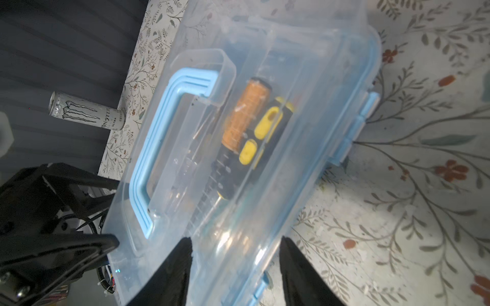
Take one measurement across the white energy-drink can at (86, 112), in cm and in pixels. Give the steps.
Real size: about 5.5 cm
Opposite edges: (84, 123), (89, 101)
Size in pixels = sqrt((89 - 84)^2 + (123 - 101)^2) = 23 px
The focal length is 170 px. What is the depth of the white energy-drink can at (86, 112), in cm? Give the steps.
Depth = focal length * real size / size in pixels = 170 * 5.5 / 23 = 40.7 cm
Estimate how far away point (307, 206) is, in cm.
18.3
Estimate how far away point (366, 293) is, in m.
0.147
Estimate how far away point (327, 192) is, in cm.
17.5
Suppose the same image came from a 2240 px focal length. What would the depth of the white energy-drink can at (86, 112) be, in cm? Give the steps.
Depth = focal length * real size / size in pixels = 2240 * 5.5 / 23 = 535.7 cm
